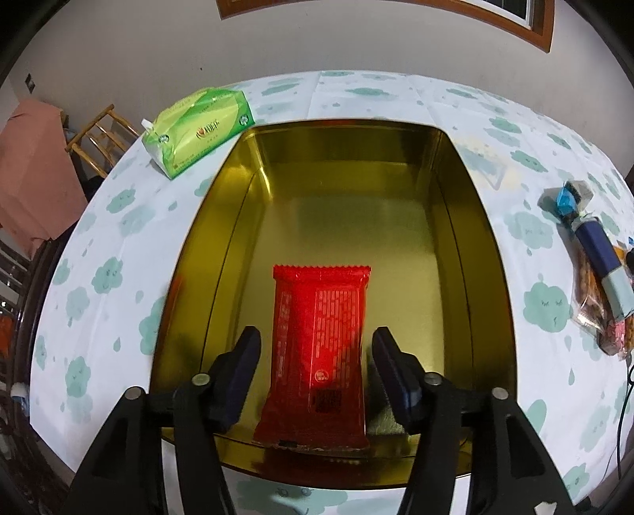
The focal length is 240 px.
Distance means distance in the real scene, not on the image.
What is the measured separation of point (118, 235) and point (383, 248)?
0.289m

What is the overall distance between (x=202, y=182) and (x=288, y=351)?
206 mm

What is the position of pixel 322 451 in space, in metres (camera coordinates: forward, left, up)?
(0.111, -0.004, -0.104)

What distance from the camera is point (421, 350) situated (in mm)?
136

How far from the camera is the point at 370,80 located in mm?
339

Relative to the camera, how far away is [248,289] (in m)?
0.169

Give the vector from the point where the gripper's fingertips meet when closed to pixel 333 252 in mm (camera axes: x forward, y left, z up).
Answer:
(45, -12, 47)

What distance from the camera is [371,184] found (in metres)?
0.201

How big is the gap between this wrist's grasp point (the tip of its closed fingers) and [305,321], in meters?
0.009

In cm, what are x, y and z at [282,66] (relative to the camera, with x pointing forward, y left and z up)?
(82.0, 15.2, 92.0)

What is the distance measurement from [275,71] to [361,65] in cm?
38.9

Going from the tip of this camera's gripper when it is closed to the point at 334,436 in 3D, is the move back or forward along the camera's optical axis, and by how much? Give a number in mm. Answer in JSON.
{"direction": "back", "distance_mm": 26}

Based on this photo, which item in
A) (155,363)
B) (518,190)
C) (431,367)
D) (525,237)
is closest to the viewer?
(155,363)

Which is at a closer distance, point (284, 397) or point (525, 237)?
point (284, 397)

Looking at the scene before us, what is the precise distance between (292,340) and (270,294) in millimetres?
45

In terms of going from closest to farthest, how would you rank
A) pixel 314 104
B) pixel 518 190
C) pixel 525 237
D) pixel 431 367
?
pixel 431 367 < pixel 525 237 < pixel 518 190 < pixel 314 104

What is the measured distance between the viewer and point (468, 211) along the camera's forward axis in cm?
13.7

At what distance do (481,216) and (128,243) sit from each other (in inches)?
12.51

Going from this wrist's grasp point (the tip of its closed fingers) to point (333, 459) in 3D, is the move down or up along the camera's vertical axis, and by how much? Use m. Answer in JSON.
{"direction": "down", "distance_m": 0.074}

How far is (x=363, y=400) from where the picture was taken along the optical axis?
11.3 cm

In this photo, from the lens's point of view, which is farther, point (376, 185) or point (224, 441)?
point (376, 185)

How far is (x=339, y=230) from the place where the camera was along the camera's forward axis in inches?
7.23

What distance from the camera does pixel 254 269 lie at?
176mm

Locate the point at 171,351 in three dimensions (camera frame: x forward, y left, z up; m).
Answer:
(0.110, 0.078, -0.044)

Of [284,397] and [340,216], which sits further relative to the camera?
[340,216]

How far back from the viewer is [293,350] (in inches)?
5.03

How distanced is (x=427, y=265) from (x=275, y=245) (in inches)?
4.45
